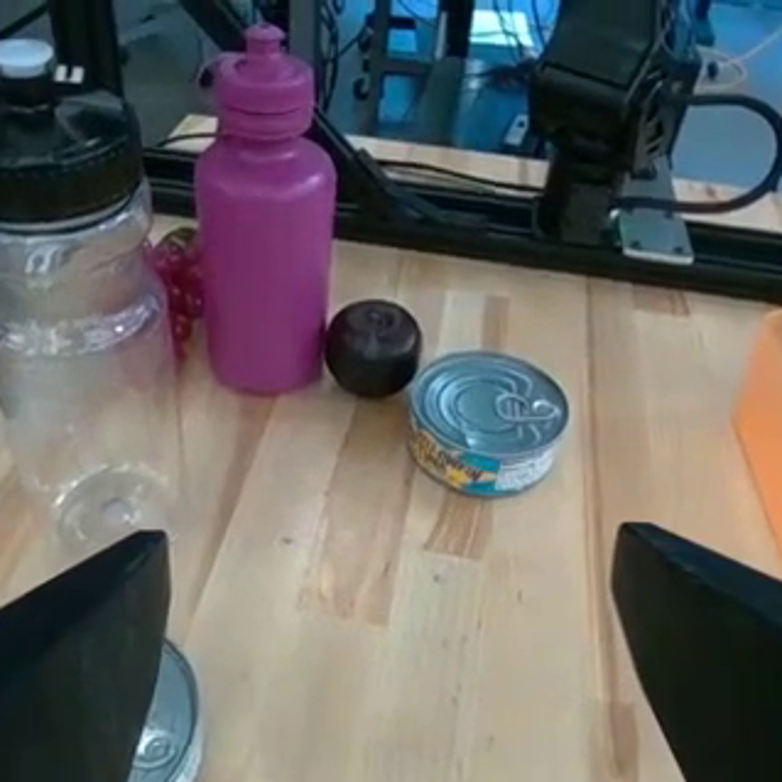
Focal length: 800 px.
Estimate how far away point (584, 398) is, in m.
0.49
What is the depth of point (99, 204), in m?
0.26
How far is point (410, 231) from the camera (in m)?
0.59
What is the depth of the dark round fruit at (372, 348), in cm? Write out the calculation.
Physical size ≈ 5.5 cm
Endpoints: (364, 396), (380, 302)
Size in pixels = √((380 − 364)² + (396 − 302)²) = 95 px
Distance = focal length × physical size ÷ size in pixels = 800 × 5.5 ÷ 95 = 46.3 cm
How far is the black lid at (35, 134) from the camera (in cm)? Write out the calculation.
Physical size ≈ 4.4 cm
Endpoints: (35, 82), (35, 221)
Size in pixels = 221 − 82 = 139 px
Distance = focal length × physical size ÷ size in pixels = 800 × 4.4 ÷ 139 = 25.3 cm
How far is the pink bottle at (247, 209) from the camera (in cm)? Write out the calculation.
Physical size ≈ 7.0 cm
Endpoints: (197, 209), (334, 209)
Size in pixels = 334 − 197 = 137 px
Distance = focal length × physical size ÷ size in pixels = 800 × 7.0 ÷ 137 = 40.9 cm
